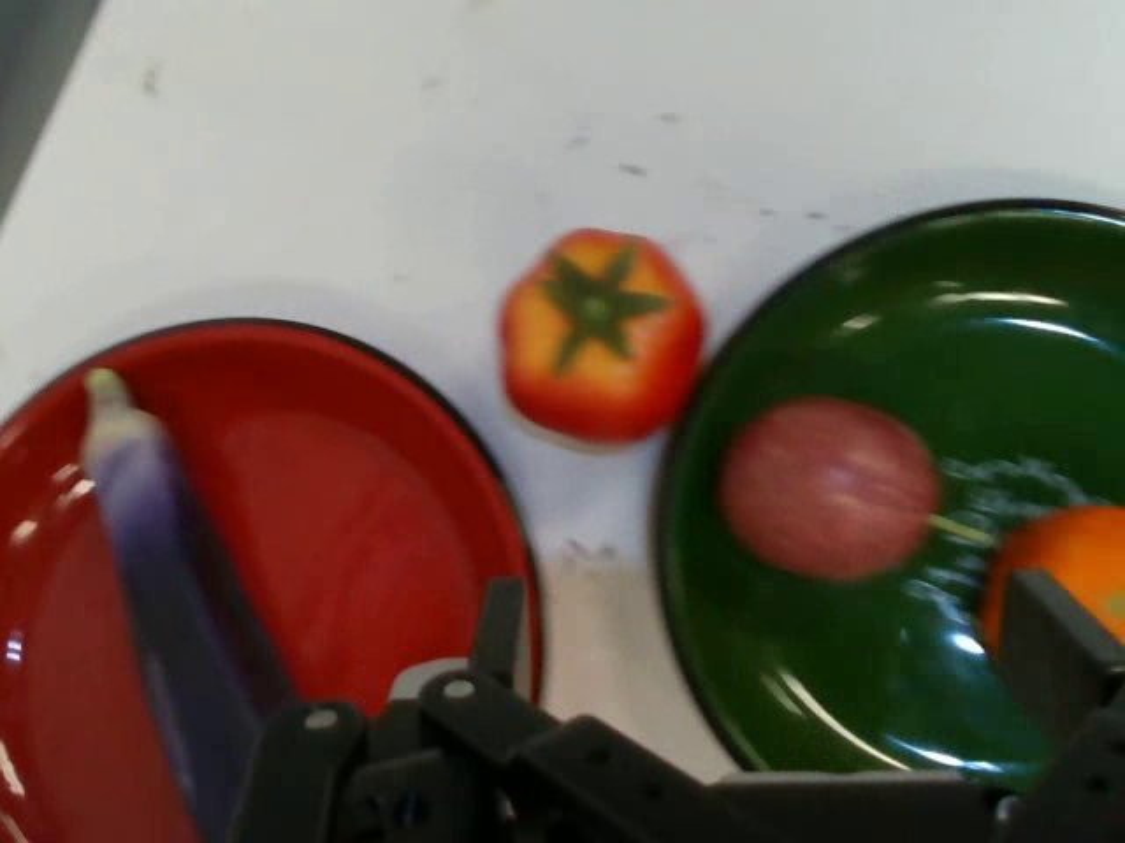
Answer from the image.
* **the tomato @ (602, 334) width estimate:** 6.8cm
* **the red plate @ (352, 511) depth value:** 40.6cm
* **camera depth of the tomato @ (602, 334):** 34.5cm
